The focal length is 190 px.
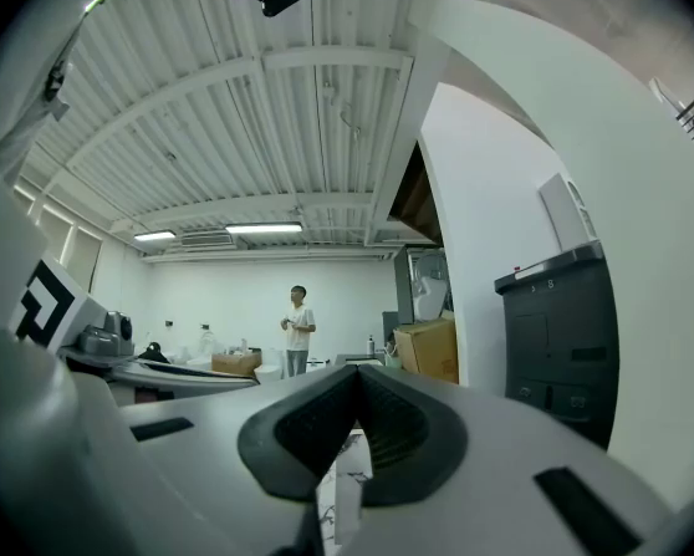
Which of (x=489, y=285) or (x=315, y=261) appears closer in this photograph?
(x=489, y=285)

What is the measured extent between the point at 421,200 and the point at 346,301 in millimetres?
2246

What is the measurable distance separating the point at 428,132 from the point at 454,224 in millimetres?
919

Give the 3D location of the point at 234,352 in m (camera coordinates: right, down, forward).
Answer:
(-1.976, 1.307, 2.928)

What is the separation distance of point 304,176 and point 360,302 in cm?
243.1

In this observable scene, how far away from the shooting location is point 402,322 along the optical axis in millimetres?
2047

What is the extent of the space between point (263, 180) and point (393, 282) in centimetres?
293.0

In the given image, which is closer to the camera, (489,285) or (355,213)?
(489,285)

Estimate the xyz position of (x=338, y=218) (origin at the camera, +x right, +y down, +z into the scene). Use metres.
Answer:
(-0.140, -1.001, 3.058)

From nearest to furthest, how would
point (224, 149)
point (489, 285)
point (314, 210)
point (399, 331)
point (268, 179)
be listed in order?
1. point (489, 285)
2. point (399, 331)
3. point (224, 149)
4. point (268, 179)
5. point (314, 210)

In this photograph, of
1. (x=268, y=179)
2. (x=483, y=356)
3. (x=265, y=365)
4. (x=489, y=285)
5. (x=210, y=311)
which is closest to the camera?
(x=483, y=356)

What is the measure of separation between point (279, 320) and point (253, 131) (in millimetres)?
3045

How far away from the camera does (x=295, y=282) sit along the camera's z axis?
369.0 cm

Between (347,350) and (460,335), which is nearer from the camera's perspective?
(460,335)

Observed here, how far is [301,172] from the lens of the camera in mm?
2060

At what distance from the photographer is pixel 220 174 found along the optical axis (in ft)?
6.429

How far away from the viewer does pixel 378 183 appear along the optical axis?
6.377ft

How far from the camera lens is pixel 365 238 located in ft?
10.342

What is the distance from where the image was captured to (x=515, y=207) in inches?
41.02

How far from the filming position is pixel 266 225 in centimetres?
254.3

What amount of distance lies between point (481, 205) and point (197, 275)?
505.0cm

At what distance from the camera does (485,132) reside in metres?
1.290

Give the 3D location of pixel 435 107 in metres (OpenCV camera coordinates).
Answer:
(0.875, -1.719, 1.367)
